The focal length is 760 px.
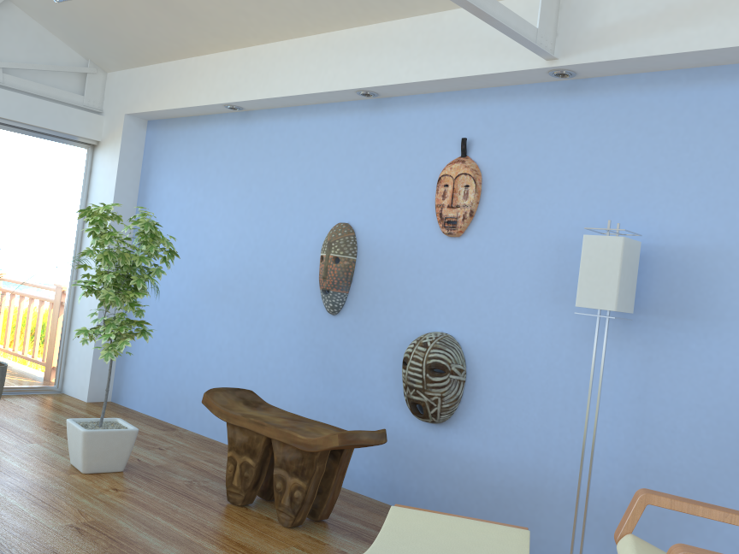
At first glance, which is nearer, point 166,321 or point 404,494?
point 404,494

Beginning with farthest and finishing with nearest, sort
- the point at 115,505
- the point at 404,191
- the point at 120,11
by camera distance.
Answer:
the point at 120,11
the point at 404,191
the point at 115,505

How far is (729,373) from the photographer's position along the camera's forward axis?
296 cm

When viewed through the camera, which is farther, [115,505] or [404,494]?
[404,494]

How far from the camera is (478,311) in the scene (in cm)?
375

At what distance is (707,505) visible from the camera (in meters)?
2.32

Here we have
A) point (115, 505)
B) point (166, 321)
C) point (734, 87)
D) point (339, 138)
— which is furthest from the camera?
point (166, 321)

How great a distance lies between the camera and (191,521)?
3.37 m

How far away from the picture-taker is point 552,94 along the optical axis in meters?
3.58

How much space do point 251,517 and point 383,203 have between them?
1.78m

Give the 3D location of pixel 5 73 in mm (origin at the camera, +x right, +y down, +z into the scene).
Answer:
(-2605, -1455, 5421)

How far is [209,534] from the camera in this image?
3238 millimetres

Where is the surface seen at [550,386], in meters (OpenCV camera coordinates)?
(0.82, 0.50, 3.46)

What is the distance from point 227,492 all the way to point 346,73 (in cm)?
232

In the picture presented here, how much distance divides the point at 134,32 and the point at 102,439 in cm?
284

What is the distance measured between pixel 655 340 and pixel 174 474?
2.54 meters

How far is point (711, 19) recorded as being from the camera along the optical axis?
115 inches

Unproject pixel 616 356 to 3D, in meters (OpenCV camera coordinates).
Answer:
(1.06, 0.34, 3.27)

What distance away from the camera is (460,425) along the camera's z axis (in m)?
3.76

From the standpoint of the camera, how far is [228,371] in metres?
4.98

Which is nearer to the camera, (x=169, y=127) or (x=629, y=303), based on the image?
(x=629, y=303)

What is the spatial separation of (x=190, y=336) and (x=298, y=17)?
2.29 metres

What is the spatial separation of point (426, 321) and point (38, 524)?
201cm
